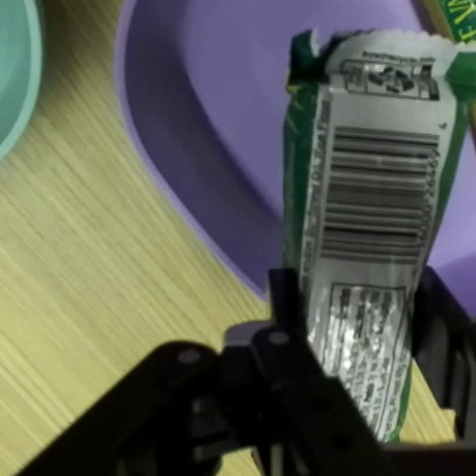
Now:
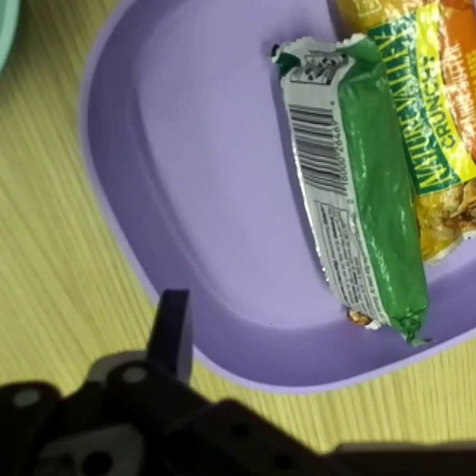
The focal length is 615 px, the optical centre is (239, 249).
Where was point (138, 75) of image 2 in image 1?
[181, 51]
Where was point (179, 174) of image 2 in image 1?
[245, 142]
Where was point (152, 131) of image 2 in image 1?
[207, 105]
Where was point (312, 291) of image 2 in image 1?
hidden
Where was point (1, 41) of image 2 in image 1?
[34, 55]
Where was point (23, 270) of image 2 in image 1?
[121, 257]
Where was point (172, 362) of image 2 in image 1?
on the gripper
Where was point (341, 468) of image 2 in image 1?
on the gripper
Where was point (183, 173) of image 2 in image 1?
[248, 139]
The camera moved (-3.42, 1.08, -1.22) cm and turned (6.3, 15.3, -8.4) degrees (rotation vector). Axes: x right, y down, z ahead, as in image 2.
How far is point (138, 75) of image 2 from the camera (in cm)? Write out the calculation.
Match in image 1: (181, 51)
Lens distortion: small
Without the rotation = (181, 51) rotated by (-6.3, -15.3, 8.4) degrees = (38, 96)
Parallax in x = 38 − 138 = -100 px
Pixels from centre = 38 − 239 = -201 px
Depth = (focal length × move right − pixels from centre × move ahead) ÷ parallax = (615 × (-3.42) − (-201) × (-1.22)) ÷ (-100) = (-2103.3 − 245.22) ÷ (-100) = -2348.52 ÷ (-100) = 23.5 cm
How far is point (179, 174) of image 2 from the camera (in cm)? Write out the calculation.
Match in image 1: (245, 142)
Lens distortion: small
Without the rotation = (245, 142) rotated by (-6.3, -15.3, 8.4) degrees = (90, 198)
Parallax in x = 90 − 179 = -89 px
Pixels from centre = 90 − 239 = -149 px
Depth = (focal length × move right − pixels from centre × move ahead) ÷ parallax = (615 × (-3.42) − (-149) × (-1.22)) ÷ (-89) = (-2103.3 − 181.78) ÷ (-89) = -2285.08 ÷ (-89) = 25.7 cm
